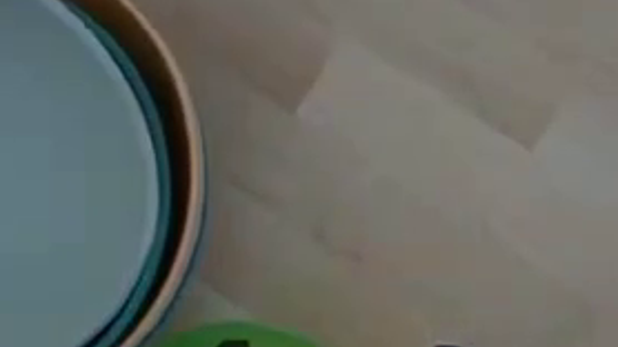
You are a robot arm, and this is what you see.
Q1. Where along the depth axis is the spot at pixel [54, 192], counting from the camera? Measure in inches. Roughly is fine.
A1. 9

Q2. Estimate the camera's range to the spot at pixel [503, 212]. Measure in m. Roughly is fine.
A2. 0.33

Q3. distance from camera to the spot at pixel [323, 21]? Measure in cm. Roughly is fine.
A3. 34

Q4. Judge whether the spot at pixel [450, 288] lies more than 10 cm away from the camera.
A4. yes

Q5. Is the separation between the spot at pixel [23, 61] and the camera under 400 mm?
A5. yes

